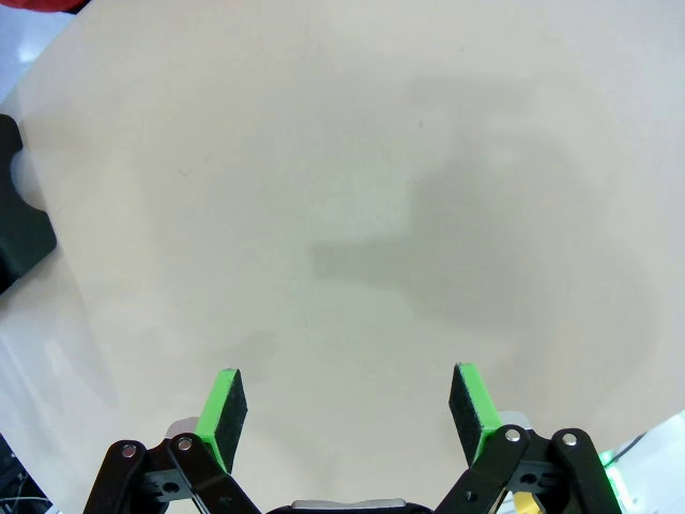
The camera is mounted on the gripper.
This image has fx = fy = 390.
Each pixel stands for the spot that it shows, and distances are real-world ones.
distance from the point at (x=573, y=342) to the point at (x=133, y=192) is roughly 14.9in
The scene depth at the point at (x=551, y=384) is 10.8in.
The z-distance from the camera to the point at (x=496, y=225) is 9.9in.
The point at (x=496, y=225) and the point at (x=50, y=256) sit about 16.5in from each other.
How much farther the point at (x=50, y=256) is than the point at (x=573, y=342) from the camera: 2.5in.
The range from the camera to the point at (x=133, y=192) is 11.5in.
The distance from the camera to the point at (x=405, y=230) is 10.4in.
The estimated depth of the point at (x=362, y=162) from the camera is 10.1in.
